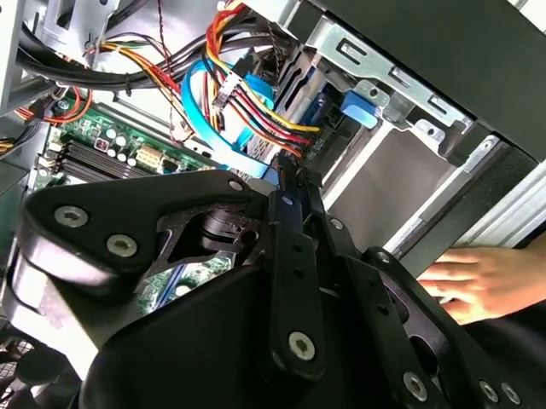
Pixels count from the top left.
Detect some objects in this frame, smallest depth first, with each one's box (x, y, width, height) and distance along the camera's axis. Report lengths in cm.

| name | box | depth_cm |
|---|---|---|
| blue plastic latch | [341, 91, 37, 38] | 15.2 |
| black cable | [18, 19, 243, 65] | 17.9 |
| black cable | [17, 33, 253, 58] | 22.0 |
| black cable | [268, 21, 14, 66] | 24.9 |
| green motherboard | [37, 107, 180, 81] | 30.1 |

